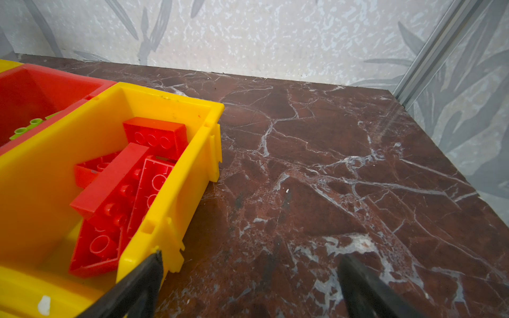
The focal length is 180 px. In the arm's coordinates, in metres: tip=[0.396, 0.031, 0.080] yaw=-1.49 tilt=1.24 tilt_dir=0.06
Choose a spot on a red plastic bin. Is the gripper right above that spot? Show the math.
Red plastic bin: at (39, 91)
Going straight down, the gripper lands at: (241, 292)
Error right in the picture: about -0.245 m
Error up in the picture: about 0.176 m
Picture right, in the arm's axes = (cos(yaw), sin(yaw)) = (cos(-1.49), sin(-1.49)) = (0.081, -0.997)
Picture up, in the arm's axes = (-sin(yaw), cos(yaw)) = (0.997, 0.081)
Move = error right * picture right + error up * picture up = -0.245 * (0.081, -0.997) + 0.176 * (0.997, 0.081) = (0.156, 0.259) m
Target = tip + move = (0.396, 0.031) + (0.156, 0.259) = (0.552, 0.290) m
Length of the move = sqrt(0.156^2 + 0.259^2) = 0.302 m
Lined up (within 0.02 m)? 0.302 >= 0.02, so no
